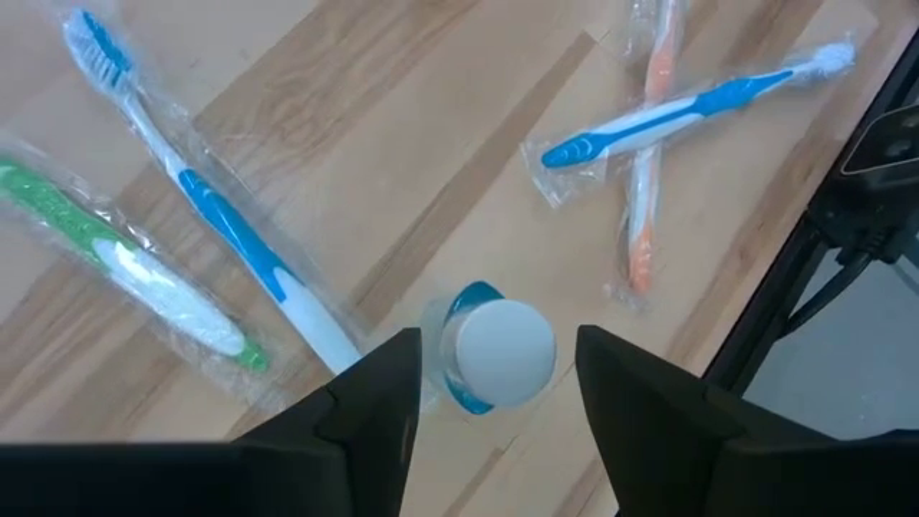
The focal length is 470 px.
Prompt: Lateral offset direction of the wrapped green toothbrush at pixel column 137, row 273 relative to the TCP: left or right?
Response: left

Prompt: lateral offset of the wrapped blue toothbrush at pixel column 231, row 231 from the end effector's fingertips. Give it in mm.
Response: left by 94 mm

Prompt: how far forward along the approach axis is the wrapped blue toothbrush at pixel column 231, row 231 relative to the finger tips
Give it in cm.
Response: around 6.5 cm

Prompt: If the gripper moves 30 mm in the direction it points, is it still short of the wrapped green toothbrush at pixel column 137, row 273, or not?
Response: yes

